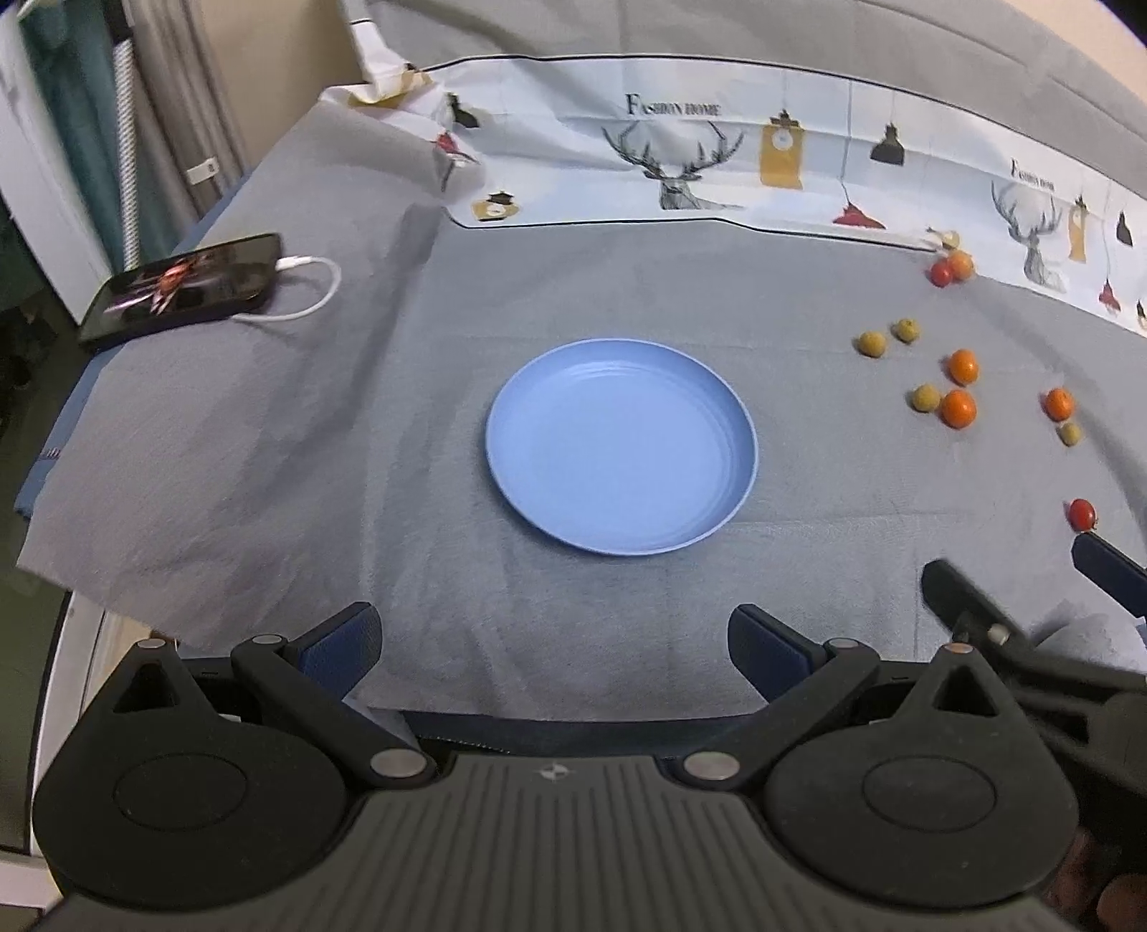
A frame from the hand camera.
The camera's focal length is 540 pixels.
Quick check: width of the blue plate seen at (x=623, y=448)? 19.6 centimeters
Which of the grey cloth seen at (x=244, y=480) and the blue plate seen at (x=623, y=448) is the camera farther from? the blue plate
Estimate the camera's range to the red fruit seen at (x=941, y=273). 50.3 centimeters
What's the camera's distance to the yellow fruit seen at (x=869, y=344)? 44.3 centimeters
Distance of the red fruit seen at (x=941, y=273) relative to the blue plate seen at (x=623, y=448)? 50.2 centimeters
